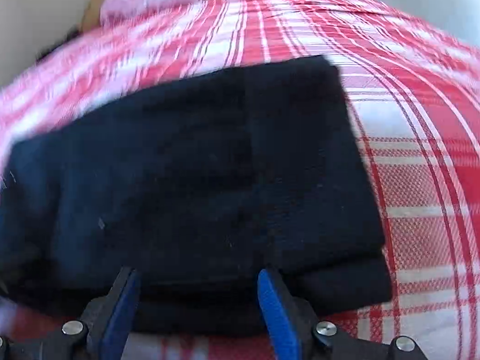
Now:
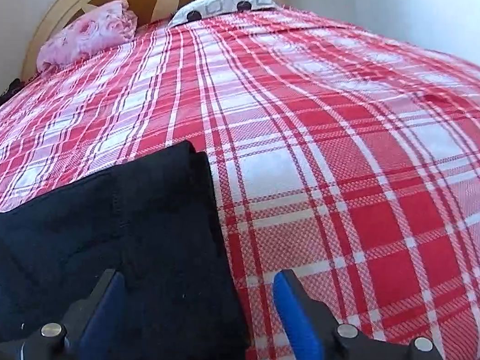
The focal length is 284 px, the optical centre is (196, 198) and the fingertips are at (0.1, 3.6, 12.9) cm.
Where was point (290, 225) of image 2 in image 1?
[407, 167]
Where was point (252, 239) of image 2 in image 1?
[374, 173]
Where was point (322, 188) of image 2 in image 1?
[431, 141]
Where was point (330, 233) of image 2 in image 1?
[441, 182]
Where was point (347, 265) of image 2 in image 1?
[456, 214]
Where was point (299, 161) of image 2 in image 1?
[409, 115]
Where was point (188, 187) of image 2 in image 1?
[328, 94]
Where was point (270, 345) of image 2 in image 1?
[393, 282]
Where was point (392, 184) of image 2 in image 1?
out of view
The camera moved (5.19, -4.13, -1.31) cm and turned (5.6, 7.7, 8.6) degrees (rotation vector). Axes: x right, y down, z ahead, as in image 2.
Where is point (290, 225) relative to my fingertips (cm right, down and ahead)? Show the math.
Same point in image 1: (407, 167)
Lens distortion: too large to triangulate
Estimated depth ≈ 17.9 cm
Right of the camera ≈ 6.2 cm
Down from the camera ≈ 1.8 cm
Offset = (right, down, depth) - fingertips = (6.2, 1.8, 17.9) - (0.1, 3.6, 12.9) = (6.1, -1.8, 5.0) cm
Would the fingertips close on that exact spot? no
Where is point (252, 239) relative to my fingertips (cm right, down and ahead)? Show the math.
Same point in image 1: (374, 173)
Lens distortion: too large to triangulate
Estimated depth ≈ 18.0 cm
Right of the camera = (x - centre x) · depth / focal length = (252 - 196) · 18.0 / 284 = 3.5 cm
Down from the camera = (y - centre y) · depth / focal length = (239 - 198) · 18.0 / 284 = 2.6 cm
Offset = (right, down, depth) - fingertips = (3.5, 2.6, 18.0) - (0.1, 3.6, 12.9) = (3.4, -1.0, 5.1) cm
Would the fingertips close on that exact spot? no
